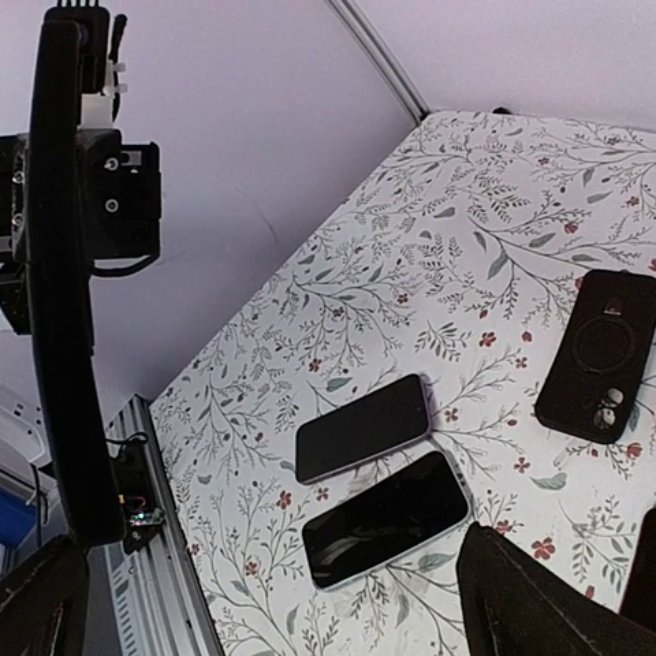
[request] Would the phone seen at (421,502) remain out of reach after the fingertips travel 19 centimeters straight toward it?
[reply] Yes.
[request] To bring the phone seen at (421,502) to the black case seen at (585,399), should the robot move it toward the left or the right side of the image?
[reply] right
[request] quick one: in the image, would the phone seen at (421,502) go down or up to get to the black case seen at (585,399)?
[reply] up
